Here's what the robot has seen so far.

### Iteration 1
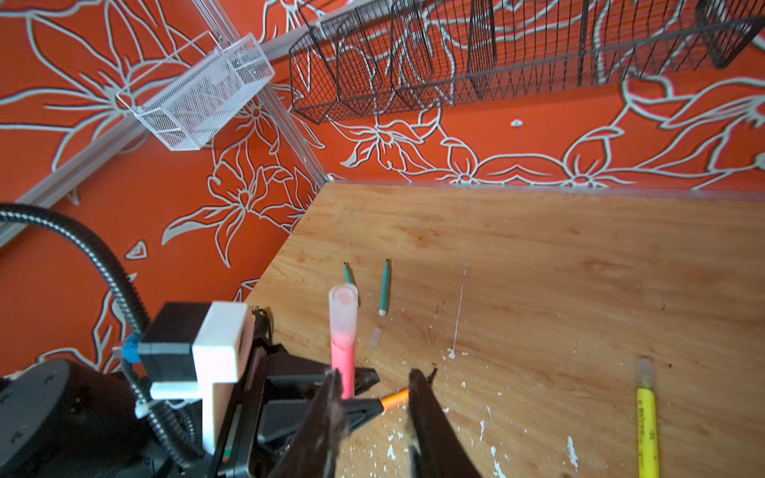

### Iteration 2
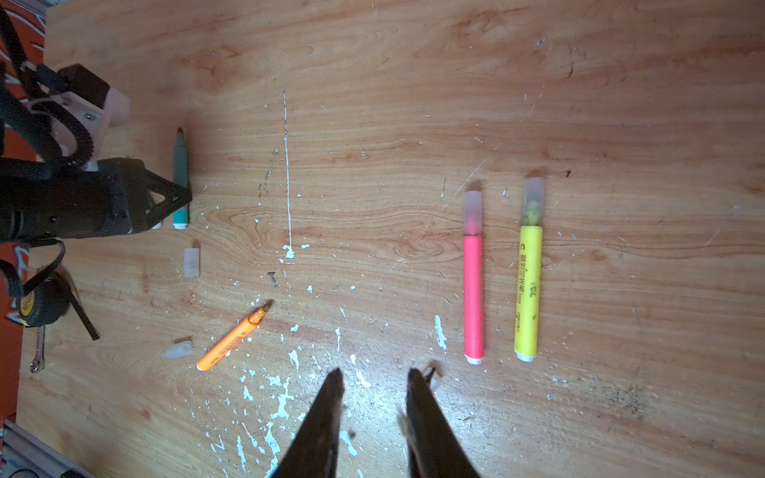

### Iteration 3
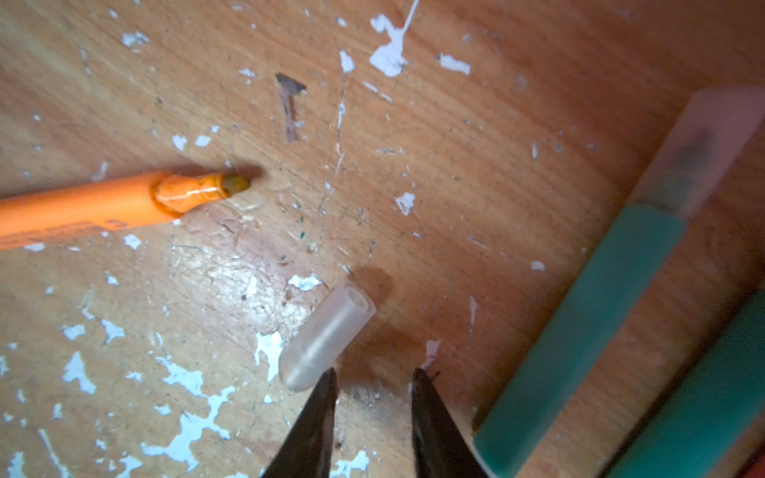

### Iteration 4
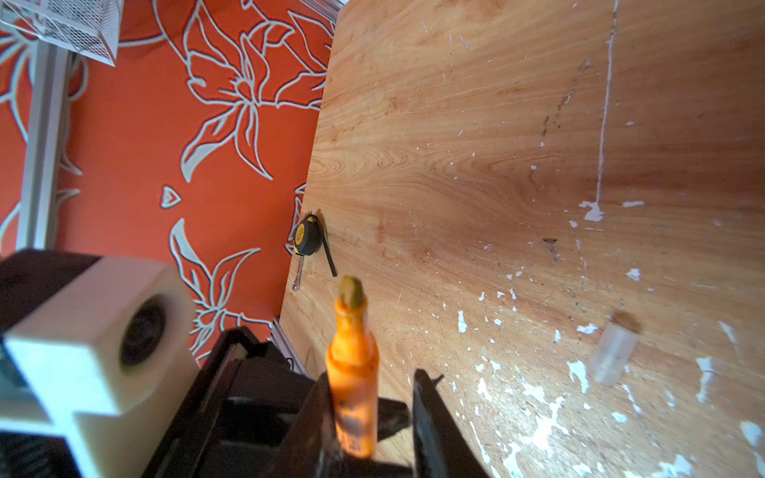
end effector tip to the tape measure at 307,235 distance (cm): 44
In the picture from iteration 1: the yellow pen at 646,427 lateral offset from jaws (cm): 32 to the right
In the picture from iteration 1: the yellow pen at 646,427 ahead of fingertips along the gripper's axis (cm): 11
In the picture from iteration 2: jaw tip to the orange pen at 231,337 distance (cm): 27
